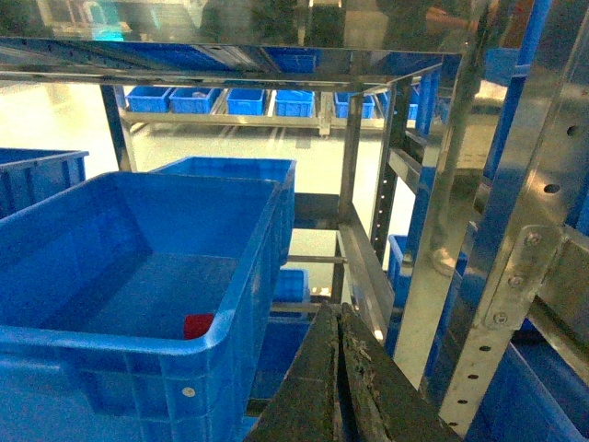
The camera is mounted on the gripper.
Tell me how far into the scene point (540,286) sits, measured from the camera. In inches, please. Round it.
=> It's 15 inches away.
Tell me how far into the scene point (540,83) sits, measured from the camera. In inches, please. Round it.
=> It's 12 inches away.
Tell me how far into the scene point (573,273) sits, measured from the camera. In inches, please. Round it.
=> It's 13 inches away.
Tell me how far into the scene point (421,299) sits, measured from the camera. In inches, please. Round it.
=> It's 14 inches away.
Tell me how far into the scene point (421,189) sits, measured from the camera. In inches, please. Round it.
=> It's 12 inches away.
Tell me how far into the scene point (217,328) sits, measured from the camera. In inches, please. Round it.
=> It's 11 inches away.
